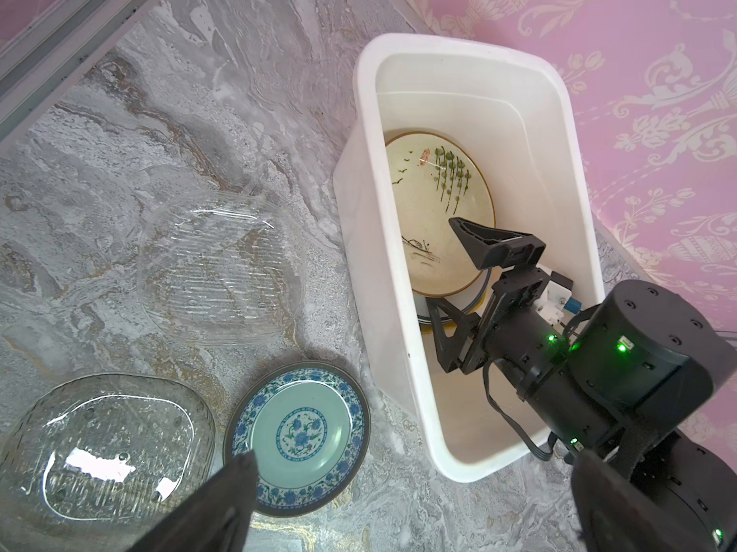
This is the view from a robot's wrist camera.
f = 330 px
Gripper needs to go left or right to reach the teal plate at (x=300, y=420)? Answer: left
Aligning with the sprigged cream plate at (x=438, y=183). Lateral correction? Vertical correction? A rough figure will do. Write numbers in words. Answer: four centimetres right, then one centimetre up
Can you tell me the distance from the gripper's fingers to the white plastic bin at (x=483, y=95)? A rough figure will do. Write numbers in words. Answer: thirty-four centimetres
